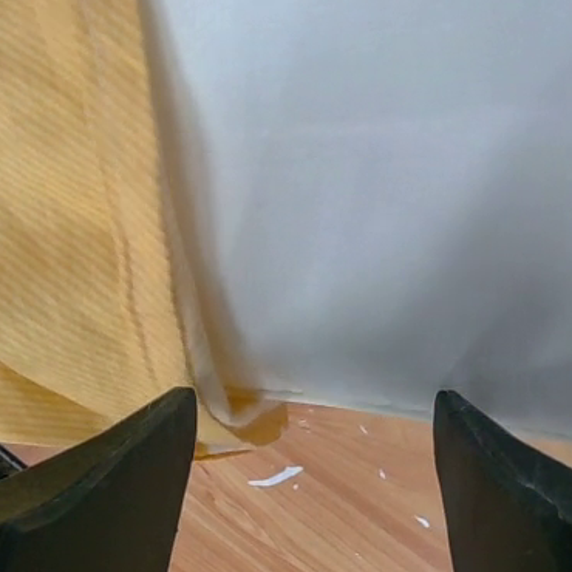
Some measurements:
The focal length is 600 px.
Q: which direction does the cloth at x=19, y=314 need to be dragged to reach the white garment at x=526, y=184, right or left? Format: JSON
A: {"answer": "right"}
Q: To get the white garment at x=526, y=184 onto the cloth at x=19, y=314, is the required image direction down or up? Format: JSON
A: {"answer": "down"}
